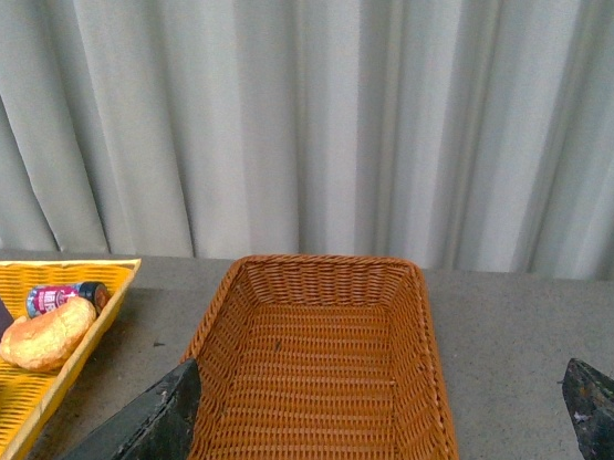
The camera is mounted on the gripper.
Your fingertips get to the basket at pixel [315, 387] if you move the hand 3.1cm left, 26.5cm down and 26.0cm forward.
